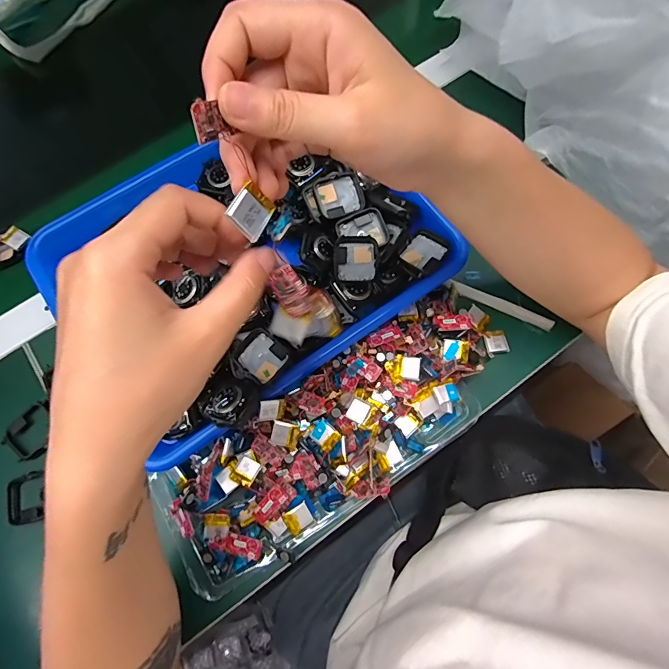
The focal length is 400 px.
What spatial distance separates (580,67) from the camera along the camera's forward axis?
0.339 meters

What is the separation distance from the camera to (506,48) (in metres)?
0.333

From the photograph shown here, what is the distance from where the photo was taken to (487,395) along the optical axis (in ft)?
1.133

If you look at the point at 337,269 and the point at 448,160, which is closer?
the point at 448,160

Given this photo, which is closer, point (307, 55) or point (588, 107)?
point (307, 55)

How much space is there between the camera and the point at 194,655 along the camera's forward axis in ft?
2.446

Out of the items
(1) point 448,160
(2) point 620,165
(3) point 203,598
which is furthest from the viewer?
(2) point 620,165

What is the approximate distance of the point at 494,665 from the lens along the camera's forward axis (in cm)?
20.7

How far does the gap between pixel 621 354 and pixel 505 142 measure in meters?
0.176

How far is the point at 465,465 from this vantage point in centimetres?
42.4

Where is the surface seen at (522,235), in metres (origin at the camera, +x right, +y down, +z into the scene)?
(0.118, -0.062, 0.255)

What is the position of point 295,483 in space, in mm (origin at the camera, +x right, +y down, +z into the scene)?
(-32, 121, 328)

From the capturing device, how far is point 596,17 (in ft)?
1.015

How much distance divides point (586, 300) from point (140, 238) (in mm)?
296

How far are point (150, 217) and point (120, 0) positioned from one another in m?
0.565

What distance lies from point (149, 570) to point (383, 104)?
25.8 centimetres

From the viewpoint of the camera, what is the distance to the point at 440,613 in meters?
0.252

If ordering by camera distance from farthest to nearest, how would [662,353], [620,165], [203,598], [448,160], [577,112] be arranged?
[577,112] → [620,165] → [203,598] → [662,353] → [448,160]

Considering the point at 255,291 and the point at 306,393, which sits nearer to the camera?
the point at 255,291

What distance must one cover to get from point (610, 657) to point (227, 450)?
0.258 metres

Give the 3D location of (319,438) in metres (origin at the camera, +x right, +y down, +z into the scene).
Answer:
(-0.012, 0.083, 0.322)

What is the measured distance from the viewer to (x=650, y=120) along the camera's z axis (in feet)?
1.044
